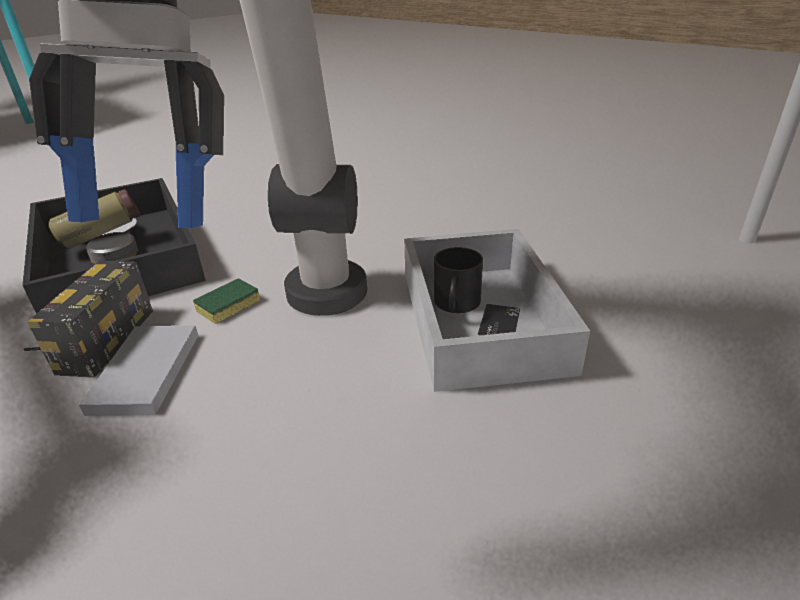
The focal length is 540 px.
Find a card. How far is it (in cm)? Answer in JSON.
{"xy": [499, 320], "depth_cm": 82.6}
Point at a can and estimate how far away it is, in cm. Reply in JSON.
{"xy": [112, 247], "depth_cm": 100.5}
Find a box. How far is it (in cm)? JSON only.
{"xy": [140, 372], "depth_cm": 72.6}
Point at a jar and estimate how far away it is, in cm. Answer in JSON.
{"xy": [109, 215], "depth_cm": 102.5}
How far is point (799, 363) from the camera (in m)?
0.726
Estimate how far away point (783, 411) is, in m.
0.654
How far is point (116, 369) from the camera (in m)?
0.733
